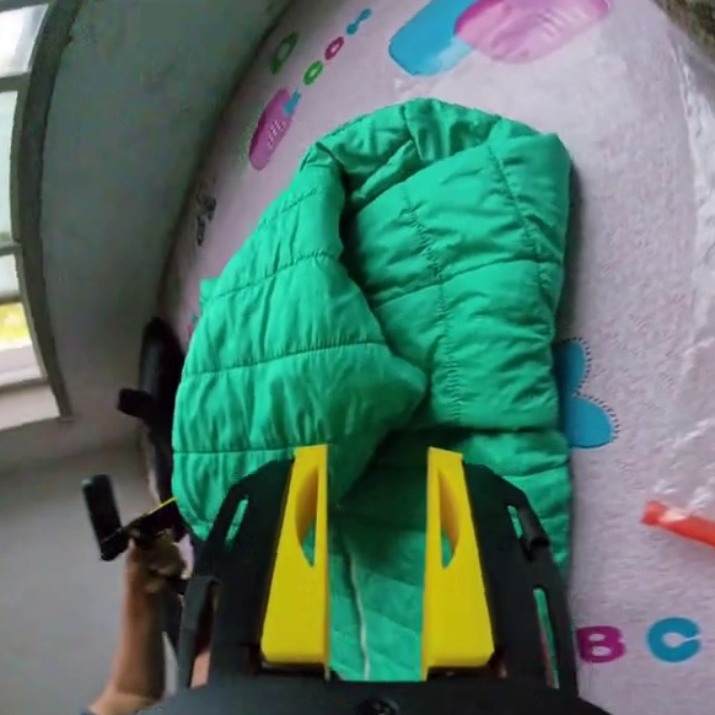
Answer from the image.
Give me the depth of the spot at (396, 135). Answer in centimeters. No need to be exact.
19 cm
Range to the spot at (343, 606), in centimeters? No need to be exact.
28 cm
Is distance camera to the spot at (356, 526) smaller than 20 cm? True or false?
false
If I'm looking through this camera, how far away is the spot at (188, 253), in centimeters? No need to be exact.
68 cm
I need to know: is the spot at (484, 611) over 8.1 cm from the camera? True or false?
false
